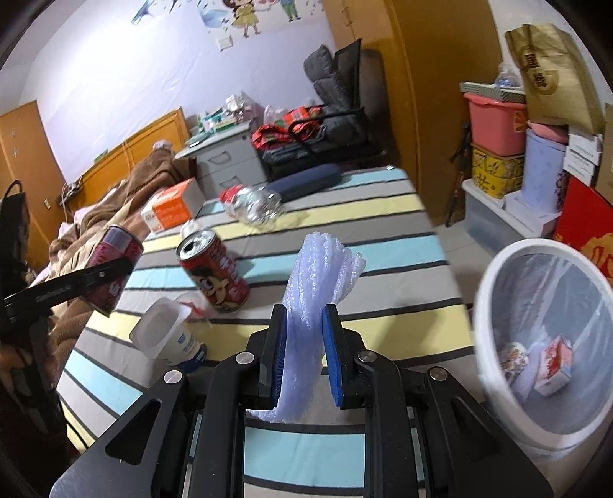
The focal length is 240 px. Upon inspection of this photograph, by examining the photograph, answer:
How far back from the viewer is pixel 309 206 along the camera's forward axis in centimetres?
37.4

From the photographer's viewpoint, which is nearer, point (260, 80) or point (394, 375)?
point (394, 375)

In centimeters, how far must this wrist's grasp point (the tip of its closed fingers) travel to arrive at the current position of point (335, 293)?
2.4

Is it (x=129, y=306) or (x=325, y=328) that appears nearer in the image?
(x=325, y=328)

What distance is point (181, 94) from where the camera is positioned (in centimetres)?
112.0

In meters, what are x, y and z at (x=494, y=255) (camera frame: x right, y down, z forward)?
(0.778, 0.006, 0.713)

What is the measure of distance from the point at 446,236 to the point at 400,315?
91.2cm

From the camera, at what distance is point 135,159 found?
4.046 ft

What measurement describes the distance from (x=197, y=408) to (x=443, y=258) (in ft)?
0.834

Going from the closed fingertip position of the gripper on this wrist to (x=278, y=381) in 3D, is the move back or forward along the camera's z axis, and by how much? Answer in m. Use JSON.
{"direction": "back", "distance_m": 0.056}

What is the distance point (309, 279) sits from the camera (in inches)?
4.98

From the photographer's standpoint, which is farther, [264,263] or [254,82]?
[254,82]

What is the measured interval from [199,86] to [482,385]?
5.605 feet

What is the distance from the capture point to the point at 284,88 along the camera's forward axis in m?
1.196

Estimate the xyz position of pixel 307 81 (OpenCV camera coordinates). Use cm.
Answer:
(4.3, -106.6, 117.7)

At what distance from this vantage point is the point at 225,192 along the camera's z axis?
0.412m

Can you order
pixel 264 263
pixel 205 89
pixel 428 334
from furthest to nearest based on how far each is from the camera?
pixel 205 89, pixel 264 263, pixel 428 334

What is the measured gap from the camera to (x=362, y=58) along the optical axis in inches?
29.46

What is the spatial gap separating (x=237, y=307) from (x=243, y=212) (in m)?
0.151

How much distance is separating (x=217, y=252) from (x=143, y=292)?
218 millimetres

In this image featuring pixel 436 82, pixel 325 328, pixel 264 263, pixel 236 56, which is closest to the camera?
pixel 325 328

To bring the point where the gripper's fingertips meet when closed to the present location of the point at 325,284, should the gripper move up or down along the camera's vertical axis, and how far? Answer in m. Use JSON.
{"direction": "up", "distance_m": 0.021}

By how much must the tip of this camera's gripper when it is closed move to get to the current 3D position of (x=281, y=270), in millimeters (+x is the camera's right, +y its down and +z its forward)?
(-23, -17, 150)

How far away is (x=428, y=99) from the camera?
23.54 inches

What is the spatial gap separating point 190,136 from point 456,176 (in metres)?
1.477

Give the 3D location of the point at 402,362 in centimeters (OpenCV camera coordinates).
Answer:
(8.1, 8.6, 16.0)

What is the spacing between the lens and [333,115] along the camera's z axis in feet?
2.408
